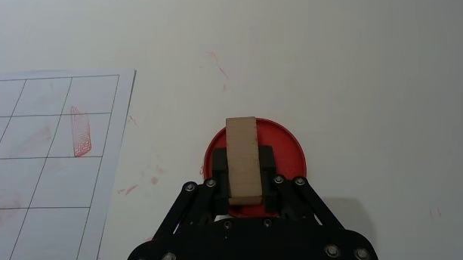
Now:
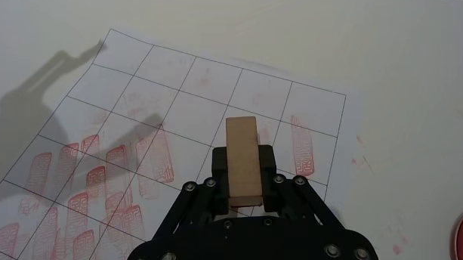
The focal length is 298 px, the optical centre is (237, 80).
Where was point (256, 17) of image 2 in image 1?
[37, 33]
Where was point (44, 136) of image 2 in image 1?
out of view
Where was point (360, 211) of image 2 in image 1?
[139, 166]
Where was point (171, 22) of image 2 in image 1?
out of view
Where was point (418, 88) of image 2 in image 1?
[179, 51]
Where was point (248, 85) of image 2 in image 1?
[30, 93]
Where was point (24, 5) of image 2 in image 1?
out of view
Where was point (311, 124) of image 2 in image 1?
[89, 108]
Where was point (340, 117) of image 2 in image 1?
[115, 95]
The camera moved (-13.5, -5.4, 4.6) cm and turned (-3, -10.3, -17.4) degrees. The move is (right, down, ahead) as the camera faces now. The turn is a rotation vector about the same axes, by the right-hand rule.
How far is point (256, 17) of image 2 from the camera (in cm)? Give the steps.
Same point in image 1: (37, 33)
Lens distortion: small
With the camera's turn undone = (37, 33) rotated by (3, 10.3, 17.4) degrees = (127, -24)
Shift in x = 127 - 256 = -129 px
Pixels from centre = 127 - 237 = -110 px
Depth = (focal length * move right - pixels from centre * move ahead) / shift = (298 * (-13.5) - (-110) * 4.6) / (-129) = (-4023 - (-506)) / (-129) = -3517 / (-129) = 27.3 cm
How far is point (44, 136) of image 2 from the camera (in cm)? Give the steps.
Same point in image 1: out of view, so can't triangulate
Depth by eye ~ 22.9 cm
